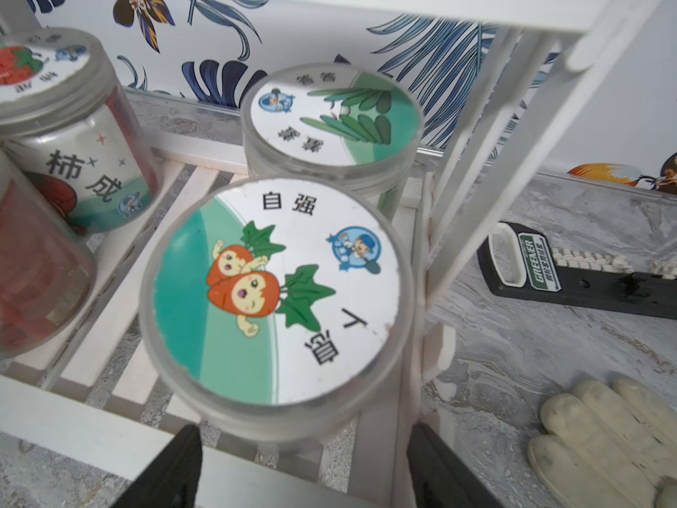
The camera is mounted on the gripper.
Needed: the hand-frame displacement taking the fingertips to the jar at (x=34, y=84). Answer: 135 mm to the left; 96 mm up; 108 mm forward.
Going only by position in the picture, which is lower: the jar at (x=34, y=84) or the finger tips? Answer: The finger tips.
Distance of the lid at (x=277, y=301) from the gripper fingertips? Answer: Approx. 42 mm.
